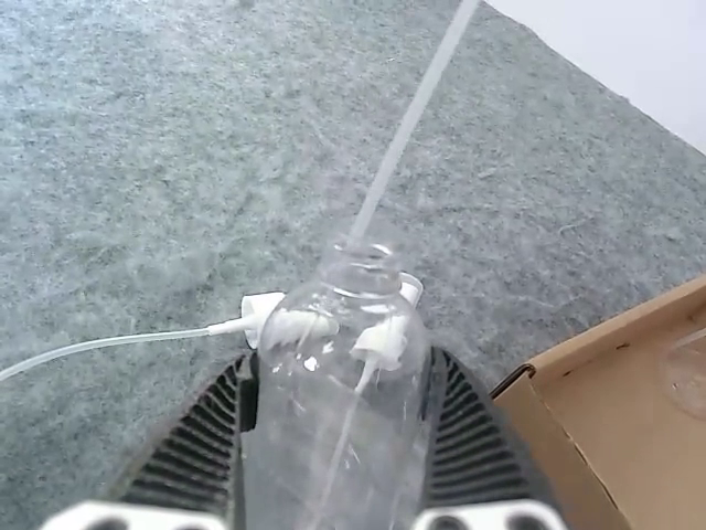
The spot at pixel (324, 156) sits 31 centimetres from the camera.
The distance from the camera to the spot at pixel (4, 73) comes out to 30 centimetres.
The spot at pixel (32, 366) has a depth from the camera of 20 centimetres.
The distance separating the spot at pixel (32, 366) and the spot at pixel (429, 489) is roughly 19 centimetres.
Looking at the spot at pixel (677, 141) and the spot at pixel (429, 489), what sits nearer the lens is the spot at pixel (429, 489).
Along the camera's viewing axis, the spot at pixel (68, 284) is 23 centimetres out.
